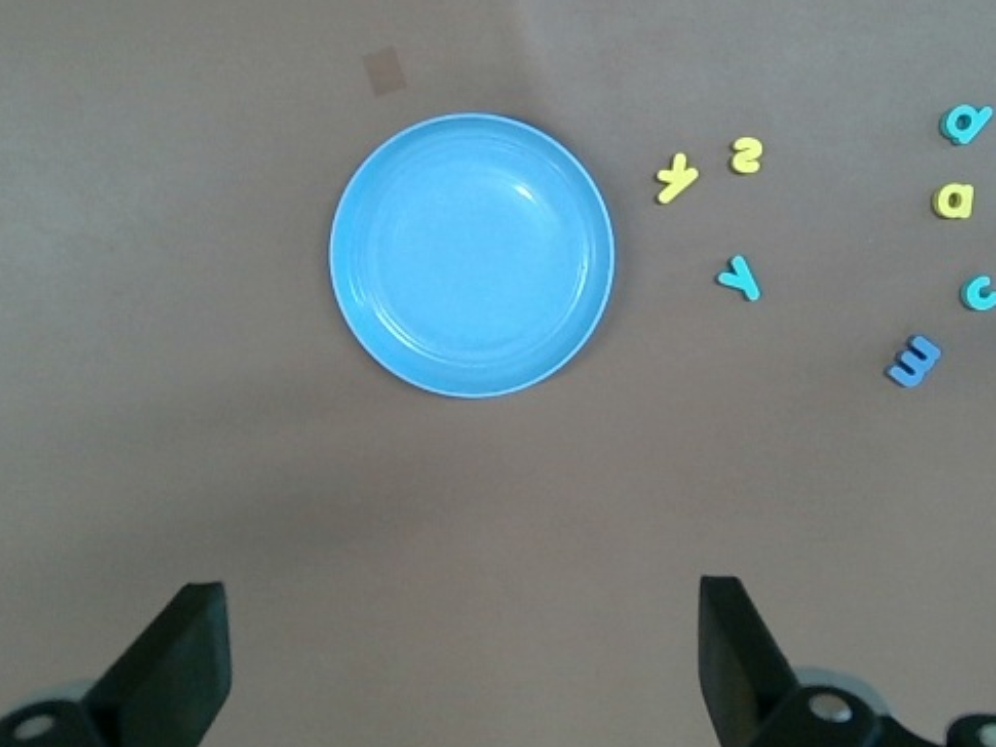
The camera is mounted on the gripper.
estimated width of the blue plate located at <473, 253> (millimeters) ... 196
